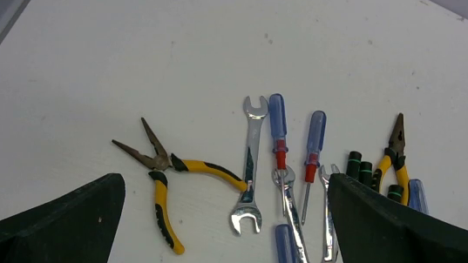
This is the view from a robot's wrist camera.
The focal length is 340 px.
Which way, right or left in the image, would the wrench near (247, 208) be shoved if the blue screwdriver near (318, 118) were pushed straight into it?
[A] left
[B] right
[A]

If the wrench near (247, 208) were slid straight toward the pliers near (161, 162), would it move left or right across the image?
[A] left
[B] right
[A]

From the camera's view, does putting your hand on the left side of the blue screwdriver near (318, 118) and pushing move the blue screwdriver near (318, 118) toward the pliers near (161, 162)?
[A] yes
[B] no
[B]

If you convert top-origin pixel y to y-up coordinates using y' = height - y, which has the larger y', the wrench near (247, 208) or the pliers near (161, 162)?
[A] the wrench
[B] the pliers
[B]

